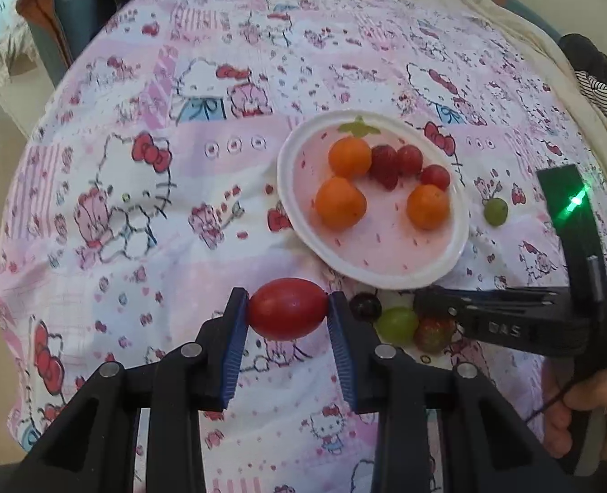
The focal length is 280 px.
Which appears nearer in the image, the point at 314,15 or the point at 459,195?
the point at 459,195

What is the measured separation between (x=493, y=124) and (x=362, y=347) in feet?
1.409

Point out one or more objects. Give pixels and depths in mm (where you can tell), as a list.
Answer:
- white plate (457, 236): 245 mm
- chair (54, 5)
- Hello Kitty cloth (127, 209): 204 mm
- red cherry tomato (288, 309): 109 mm

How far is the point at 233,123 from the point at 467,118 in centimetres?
32.5

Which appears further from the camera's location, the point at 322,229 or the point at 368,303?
the point at 322,229

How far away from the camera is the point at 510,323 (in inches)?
4.61

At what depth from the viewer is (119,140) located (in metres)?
0.208

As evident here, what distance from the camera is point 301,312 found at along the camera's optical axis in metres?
0.110

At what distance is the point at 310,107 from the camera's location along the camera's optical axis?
284 millimetres

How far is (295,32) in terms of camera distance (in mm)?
353

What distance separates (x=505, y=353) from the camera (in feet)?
0.646

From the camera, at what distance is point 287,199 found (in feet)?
0.730

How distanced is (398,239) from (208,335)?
8.44 inches

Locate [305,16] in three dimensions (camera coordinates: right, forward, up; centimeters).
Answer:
(1.1, 37.7, 41.3)

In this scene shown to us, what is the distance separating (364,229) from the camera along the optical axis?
25.4cm

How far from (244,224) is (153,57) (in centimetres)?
25.8

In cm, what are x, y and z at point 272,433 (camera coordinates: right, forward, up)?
(-1.9, 16.2, -13.1)

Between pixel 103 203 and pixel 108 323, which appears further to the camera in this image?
pixel 103 203
